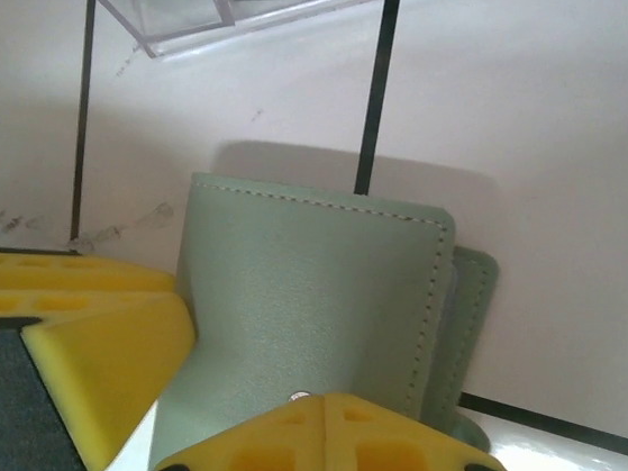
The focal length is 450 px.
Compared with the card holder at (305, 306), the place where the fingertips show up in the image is lower.
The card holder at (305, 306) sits 25 millimetres from the gripper's fingertips.
